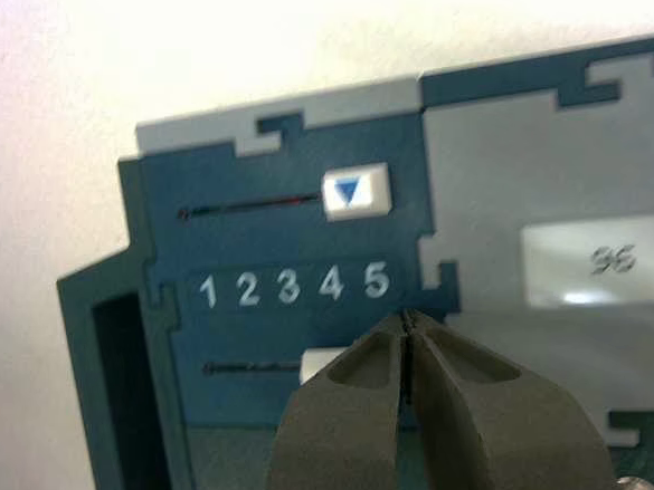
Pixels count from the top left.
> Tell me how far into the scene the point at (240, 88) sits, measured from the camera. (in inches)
9.7 in
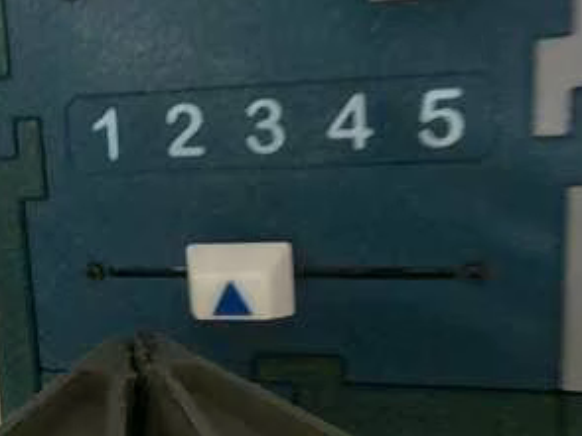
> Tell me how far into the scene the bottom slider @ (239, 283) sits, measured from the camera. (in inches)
6.2 in
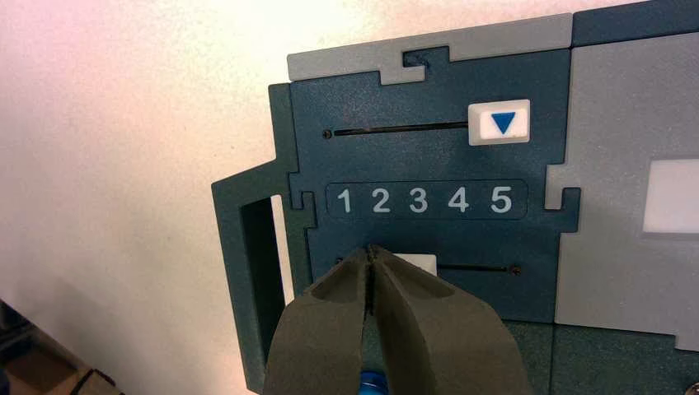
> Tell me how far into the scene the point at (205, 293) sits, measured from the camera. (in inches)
11.7 in
